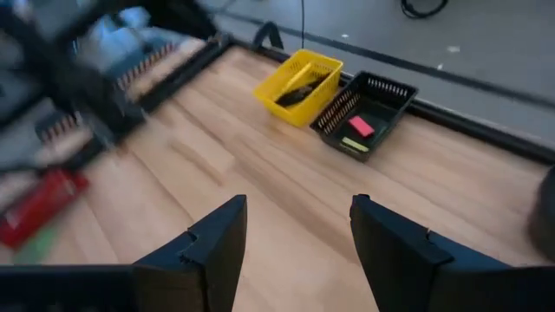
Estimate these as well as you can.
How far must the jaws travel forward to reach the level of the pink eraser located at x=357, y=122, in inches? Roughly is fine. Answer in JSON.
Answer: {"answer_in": 16}
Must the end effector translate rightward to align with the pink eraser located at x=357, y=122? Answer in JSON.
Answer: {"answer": true}
